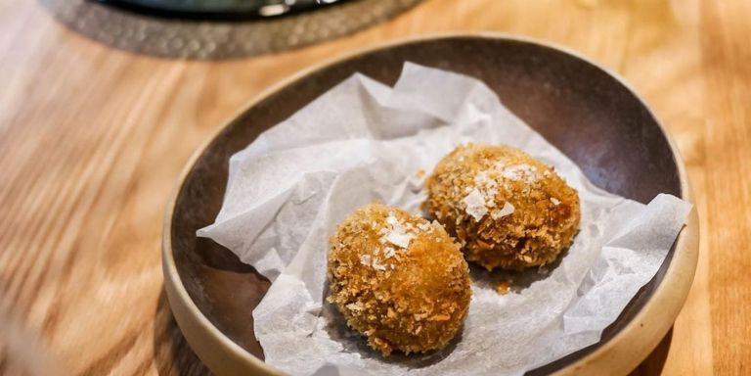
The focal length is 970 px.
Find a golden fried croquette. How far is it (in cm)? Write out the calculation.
Location: (503, 207)
Opposite edges: (432, 173), (571, 238)
Span in pixels = √((571 − 432)² + (238 − 173)²) = 153 px
Physical span ≈ 5.2 cm
Depth = focal length × physical span / span in pixels = 970 × 5.2 / 153 = 33.0 cm
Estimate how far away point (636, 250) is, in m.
0.308
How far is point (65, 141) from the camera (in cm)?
42.7
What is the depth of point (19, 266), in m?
0.371
